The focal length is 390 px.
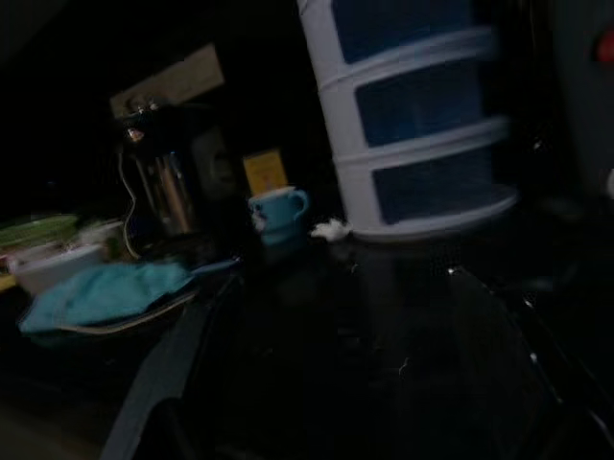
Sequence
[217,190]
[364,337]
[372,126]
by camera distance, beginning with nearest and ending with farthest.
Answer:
[364,337] < [372,126] < [217,190]

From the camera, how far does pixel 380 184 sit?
50.4 centimetres

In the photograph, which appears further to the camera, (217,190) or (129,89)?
(129,89)

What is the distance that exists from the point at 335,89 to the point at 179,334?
464mm

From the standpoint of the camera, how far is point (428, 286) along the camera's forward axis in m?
0.36

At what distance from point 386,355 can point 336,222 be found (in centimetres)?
33.2

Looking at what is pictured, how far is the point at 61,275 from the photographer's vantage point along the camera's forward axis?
2.141 ft

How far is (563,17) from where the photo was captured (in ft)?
1.41

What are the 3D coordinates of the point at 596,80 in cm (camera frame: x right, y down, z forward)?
(31.4, -16.3, 42.4)

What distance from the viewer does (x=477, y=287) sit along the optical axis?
9.0 cm

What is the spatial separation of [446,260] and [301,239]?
274 millimetres

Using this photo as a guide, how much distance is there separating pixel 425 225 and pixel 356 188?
0.339ft

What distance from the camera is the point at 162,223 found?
71.8 centimetres

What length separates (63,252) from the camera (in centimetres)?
74.1

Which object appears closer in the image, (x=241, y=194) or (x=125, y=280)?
(x=125, y=280)

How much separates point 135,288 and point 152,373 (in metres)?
0.50

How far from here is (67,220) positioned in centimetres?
117.4

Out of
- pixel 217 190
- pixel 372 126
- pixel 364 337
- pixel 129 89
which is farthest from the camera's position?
pixel 129 89

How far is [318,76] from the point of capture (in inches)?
20.33

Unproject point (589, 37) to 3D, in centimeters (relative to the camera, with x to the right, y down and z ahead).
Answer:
(30.0, -20.5, 41.5)

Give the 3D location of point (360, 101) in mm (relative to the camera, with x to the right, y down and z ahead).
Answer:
(63, -159, 483)

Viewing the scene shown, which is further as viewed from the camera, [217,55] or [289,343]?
[217,55]
